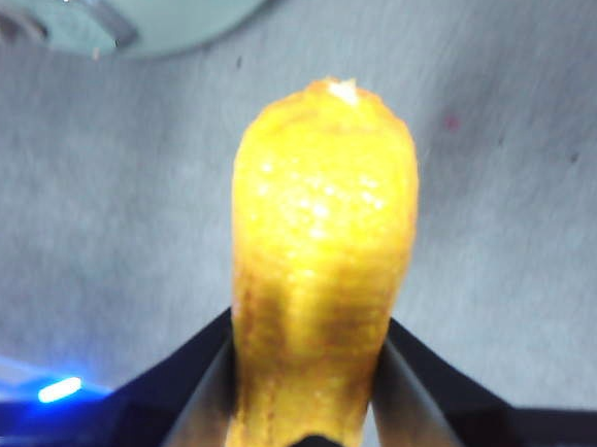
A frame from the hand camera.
What's the z-distance of the surface at [268, 191] from the camera? I need it in millimeters. Just the number.
91
What's the z-distance of the corn near [322, 261] from the camera? I need it in millimeters. Just the number.
90
What's the z-distance of the surface at [186, 88] from the camera? I need it in millimeters. Just the number.
350
What's the z-distance of the surface at [240, 214] from the camera? I need it in millimeters. Just the number.
97
What's the z-distance of the surface at [590, 201] from the camera? I need it in millimeters. Just the number.
331
What's the z-distance of the surface at [533, 218] from the camera? I need it in millimeters. Just the number.
333
